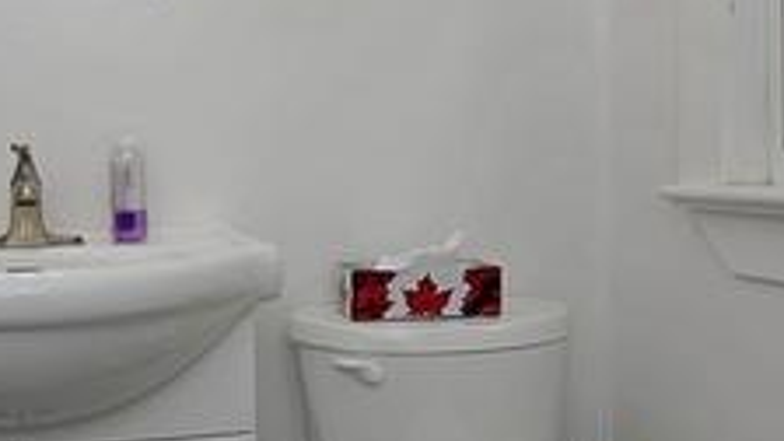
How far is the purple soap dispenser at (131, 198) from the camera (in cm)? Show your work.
Opposite edges: (127, 139), (129, 244)
Physical span ≈ 15.0 cm
Span in pixels = √((129 − 127)² + (244 − 139)²) = 105 px
Focal length ≈ 810 px
Distance from the camera = focal length × physical span / span in pixels = 810 × 15.0 / 105 = 115.7 cm
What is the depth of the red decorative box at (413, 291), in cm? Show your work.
Opposite edges: (340, 295), (503, 289)
Physical span ≈ 22.9 cm
Span in pixels = √((503 − 340)² + (295 − 289)²) = 163 px
Distance from the camera = focal length × physical span / span in pixels = 810 × 22.9 / 163 = 113.8 cm
